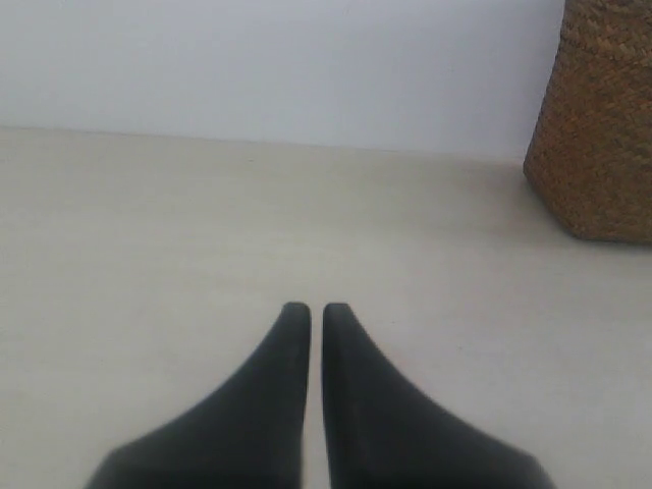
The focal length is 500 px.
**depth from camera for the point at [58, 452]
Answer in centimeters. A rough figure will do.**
28

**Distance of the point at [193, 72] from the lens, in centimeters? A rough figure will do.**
62

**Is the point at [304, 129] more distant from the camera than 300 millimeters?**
Yes

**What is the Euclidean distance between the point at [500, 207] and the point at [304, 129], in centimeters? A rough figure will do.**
27

